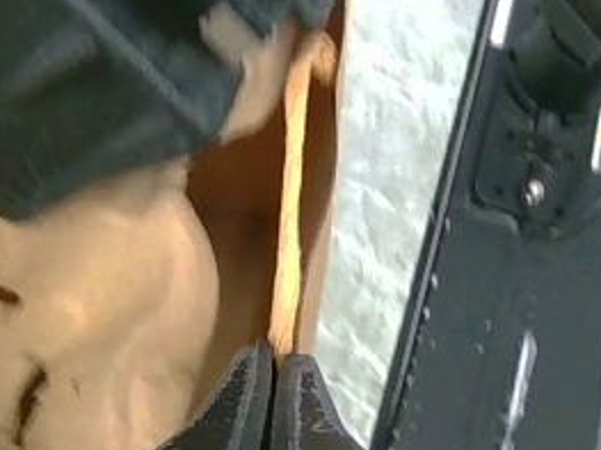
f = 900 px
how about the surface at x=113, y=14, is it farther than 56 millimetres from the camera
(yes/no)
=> yes
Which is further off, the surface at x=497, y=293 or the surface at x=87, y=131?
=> the surface at x=497, y=293
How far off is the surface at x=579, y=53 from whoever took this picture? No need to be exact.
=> ~484 millimetres
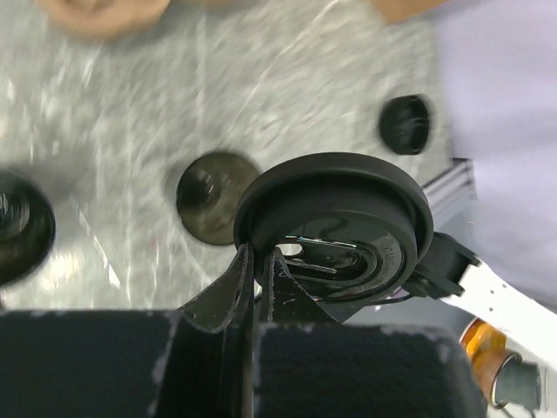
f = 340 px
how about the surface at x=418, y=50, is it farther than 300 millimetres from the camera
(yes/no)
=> yes
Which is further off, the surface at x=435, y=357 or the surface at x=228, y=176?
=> the surface at x=228, y=176
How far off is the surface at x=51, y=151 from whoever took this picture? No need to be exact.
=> ~311 millimetres
